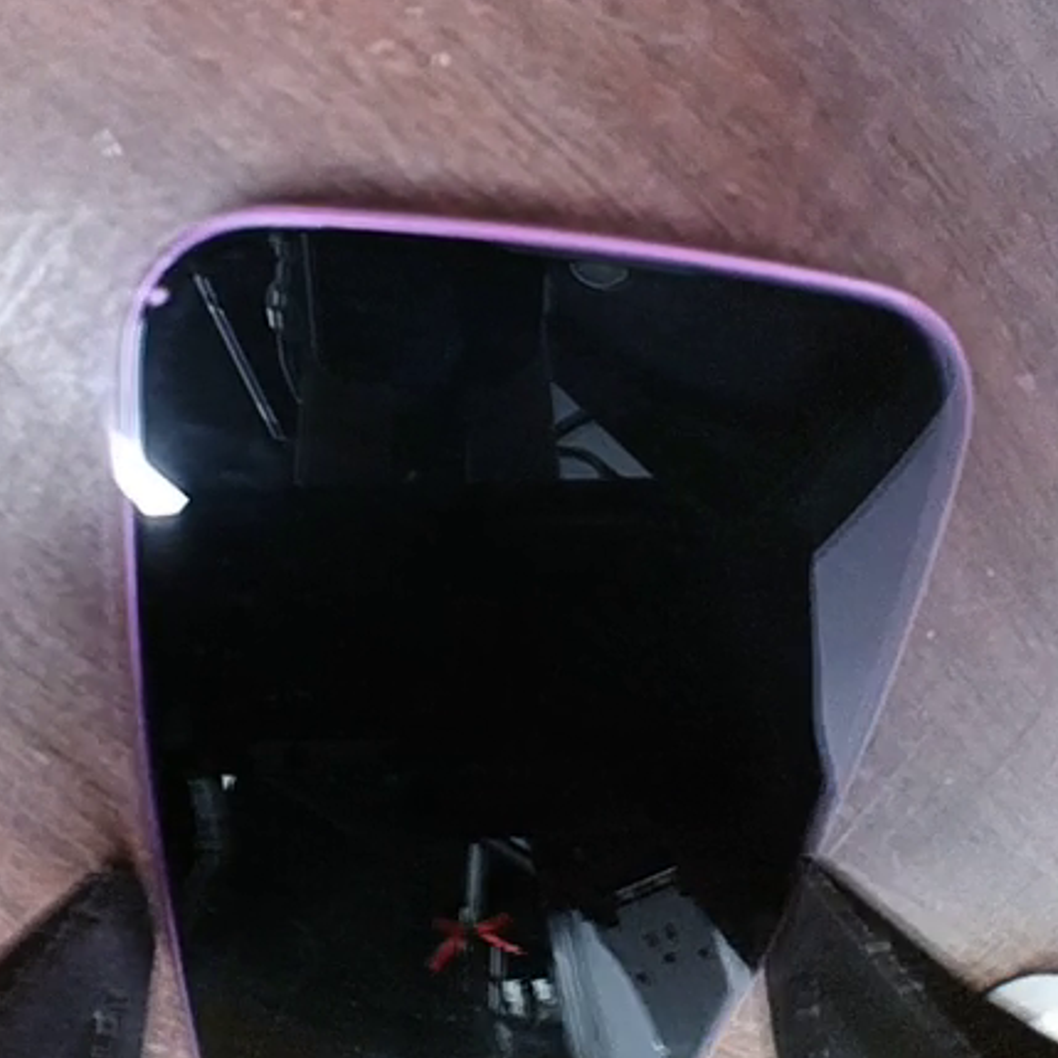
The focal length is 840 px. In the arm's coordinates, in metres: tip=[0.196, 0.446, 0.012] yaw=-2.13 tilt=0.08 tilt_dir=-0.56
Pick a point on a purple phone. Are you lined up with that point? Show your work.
Purple phone: pixel (536, 533)
Spot straight below the gripper: (460, 921)
Error right in the image ~ 0.008 m
Error up in the image ~ 0.052 m
Image right, in the arm's axes = (cos(yaw), sin(yaw)) = (cos(-2.13), sin(-2.13)) = (-0.531, -0.848)
Image up, in the arm's axes = (-sin(yaw), cos(yaw)) = (0.848, -0.531)
Move = error right * image right + error up * image up = 0.008 * (-0.531, -0.848) + 0.052 * (0.848, -0.531) = (0.040, -0.034) m
Goal = tip + move = (0.196, 0.446) + (0.040, -0.034) = (0.236, 0.412) m
Distance to move = sqrt(0.040**2 + (-0.034)**2) = 0.052 m
Lined up (within 0.02 m)? 0.052 >= 0.02, so no
